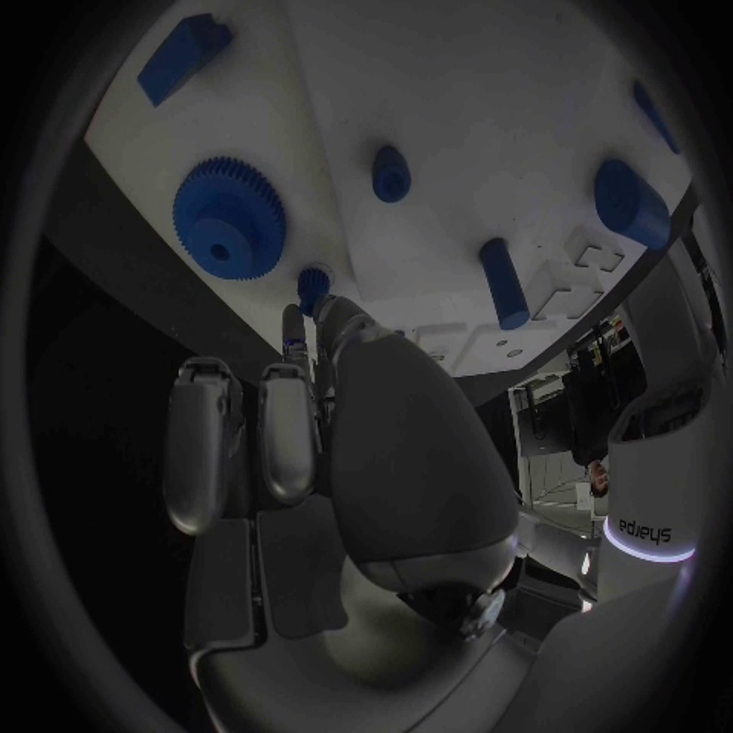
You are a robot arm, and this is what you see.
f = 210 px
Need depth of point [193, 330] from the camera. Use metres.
0.18 m
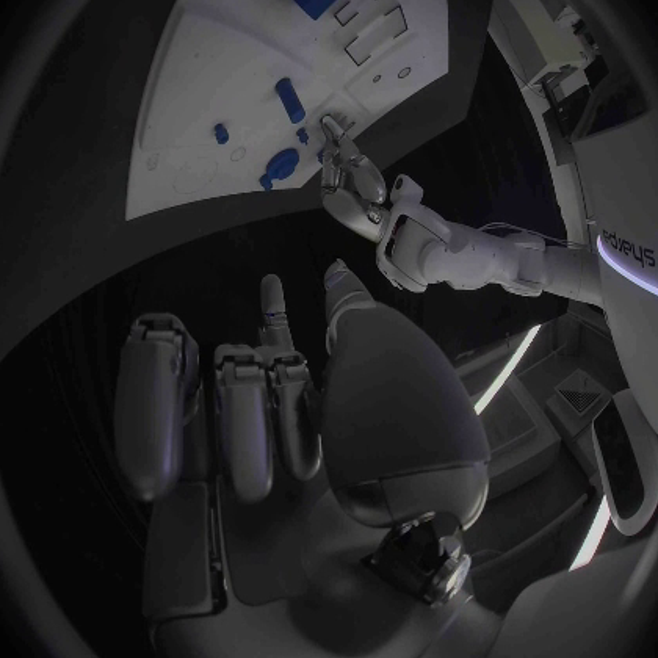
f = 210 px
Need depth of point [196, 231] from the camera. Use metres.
0.32 m
